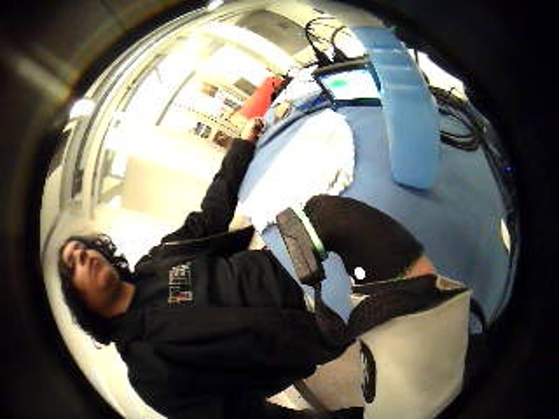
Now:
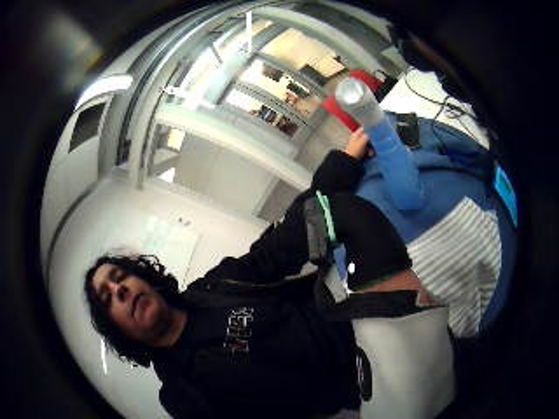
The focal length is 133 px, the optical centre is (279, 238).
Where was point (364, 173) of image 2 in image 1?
[255, 149]
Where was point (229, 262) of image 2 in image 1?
[168, 236]
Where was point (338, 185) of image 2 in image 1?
[237, 162]
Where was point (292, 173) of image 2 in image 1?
hidden
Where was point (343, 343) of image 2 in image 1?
[266, 270]
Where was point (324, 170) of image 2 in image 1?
[227, 155]
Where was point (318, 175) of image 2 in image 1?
[224, 159]
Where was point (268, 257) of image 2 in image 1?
[197, 225]
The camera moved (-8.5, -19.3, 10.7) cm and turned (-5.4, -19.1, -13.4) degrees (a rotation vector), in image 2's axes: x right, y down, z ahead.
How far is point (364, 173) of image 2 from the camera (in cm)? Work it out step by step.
Match in image 1: (255, 149)
Lens distortion: too large to triangulate
Depth ~ 27.9 cm
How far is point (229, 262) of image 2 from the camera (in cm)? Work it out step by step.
Match in image 1: (168, 236)
Lens distortion: too large to triangulate
Depth ~ 37.6 cm
